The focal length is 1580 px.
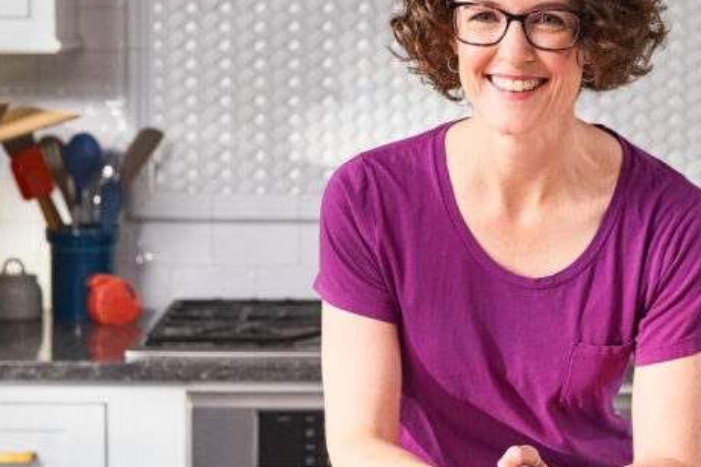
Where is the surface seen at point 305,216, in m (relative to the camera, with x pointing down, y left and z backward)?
(-0.04, 0.10, -3.39)

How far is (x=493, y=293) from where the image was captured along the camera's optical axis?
1781 mm

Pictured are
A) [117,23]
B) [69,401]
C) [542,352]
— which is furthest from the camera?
[117,23]

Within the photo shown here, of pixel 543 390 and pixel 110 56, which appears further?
pixel 110 56

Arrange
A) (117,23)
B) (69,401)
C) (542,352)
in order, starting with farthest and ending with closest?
(117,23) > (69,401) > (542,352)

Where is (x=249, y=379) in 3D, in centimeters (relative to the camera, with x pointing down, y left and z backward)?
(25, 17, -276)

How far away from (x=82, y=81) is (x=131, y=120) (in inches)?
5.2

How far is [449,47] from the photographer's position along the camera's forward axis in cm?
181

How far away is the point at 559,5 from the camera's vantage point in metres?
1.69

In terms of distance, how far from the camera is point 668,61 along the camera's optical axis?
3346mm

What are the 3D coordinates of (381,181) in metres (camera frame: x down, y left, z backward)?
(-0.06, -0.04, -1.83)

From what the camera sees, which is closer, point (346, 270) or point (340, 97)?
point (346, 270)

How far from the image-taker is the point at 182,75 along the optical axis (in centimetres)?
336

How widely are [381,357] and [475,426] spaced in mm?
146

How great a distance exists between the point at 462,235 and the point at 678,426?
1.05 ft

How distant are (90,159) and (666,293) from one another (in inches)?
70.6

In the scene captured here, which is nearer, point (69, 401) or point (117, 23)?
point (69, 401)

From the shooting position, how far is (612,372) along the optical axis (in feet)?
5.85

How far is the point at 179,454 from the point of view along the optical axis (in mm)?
2773

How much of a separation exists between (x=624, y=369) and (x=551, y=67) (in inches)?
14.8

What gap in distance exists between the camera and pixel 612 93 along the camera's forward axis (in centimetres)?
337

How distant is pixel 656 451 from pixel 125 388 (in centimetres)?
129

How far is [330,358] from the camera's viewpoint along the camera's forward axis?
5.83 ft
